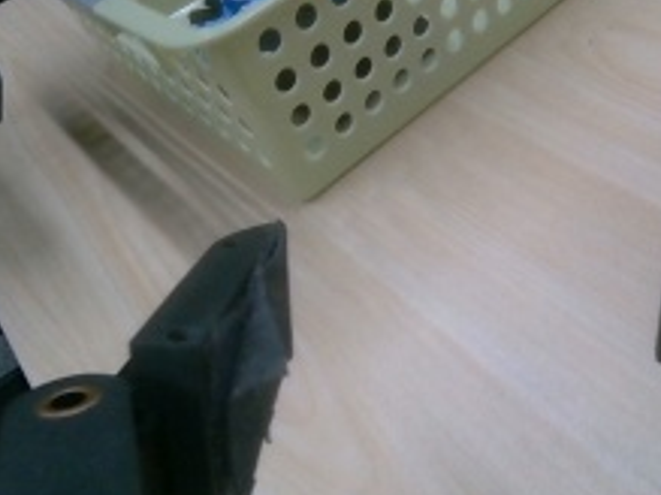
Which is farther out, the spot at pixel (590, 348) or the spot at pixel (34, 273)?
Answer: spot at pixel (34, 273)
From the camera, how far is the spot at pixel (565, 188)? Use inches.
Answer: 8.8
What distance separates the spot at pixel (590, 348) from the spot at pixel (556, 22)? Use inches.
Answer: 6.5
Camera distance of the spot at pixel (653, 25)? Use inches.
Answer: 10.3
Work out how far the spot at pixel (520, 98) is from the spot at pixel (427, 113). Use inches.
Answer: 1.5
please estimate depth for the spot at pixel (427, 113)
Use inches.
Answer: 10.6
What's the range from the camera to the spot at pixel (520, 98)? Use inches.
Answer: 10.2
